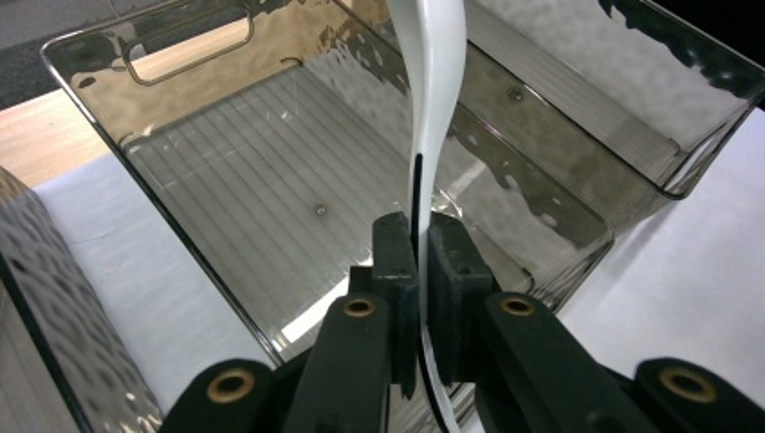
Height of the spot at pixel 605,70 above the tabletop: 1.9 centimetres
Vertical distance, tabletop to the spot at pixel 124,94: 3.1 centimetres
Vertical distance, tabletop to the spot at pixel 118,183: 0.0 centimetres
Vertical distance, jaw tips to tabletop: 12.5 centimetres
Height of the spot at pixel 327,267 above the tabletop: 0.0 centimetres
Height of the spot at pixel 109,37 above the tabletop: 6.5 centimetres
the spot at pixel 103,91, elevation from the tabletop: 3.9 centimetres
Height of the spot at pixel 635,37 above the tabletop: 5.2 centimetres
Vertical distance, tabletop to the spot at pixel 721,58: 7.1 centimetres
